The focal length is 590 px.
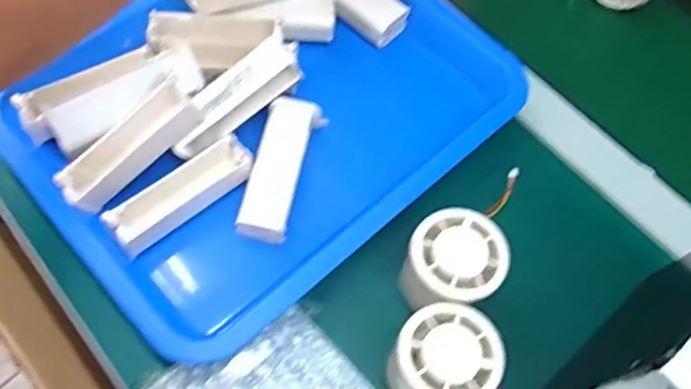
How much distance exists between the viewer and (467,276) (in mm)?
352

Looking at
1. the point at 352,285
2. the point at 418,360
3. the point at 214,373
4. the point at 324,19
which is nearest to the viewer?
the point at 418,360

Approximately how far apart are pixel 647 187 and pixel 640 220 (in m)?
0.028

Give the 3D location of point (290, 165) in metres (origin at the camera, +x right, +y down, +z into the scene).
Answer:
(-0.039, -0.020, 0.410)

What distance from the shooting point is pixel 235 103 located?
407 millimetres

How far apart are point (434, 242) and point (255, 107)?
0.160 metres

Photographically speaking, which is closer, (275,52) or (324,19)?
(275,52)

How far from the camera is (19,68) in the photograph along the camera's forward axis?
318mm

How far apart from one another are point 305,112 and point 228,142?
59mm

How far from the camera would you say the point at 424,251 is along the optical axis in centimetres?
35.6

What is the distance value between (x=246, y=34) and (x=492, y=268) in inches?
9.90

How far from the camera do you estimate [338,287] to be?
398 millimetres

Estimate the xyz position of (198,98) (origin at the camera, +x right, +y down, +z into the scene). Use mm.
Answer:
(-103, -67, 410)

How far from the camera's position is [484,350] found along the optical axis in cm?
33.2

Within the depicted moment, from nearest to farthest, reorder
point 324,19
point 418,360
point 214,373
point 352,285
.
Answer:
1. point 418,360
2. point 214,373
3. point 352,285
4. point 324,19

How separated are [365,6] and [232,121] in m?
0.154

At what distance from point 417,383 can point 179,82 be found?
0.821 feet

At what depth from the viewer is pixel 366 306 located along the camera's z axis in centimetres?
39.5

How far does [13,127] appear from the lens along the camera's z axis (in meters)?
0.393

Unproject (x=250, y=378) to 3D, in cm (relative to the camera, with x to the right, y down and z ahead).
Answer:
(-5.9, 11.4, 36.1)

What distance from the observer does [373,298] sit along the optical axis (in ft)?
1.306

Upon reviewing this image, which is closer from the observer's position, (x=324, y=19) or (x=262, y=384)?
(x=262, y=384)

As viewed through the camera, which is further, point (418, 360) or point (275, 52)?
point (275, 52)
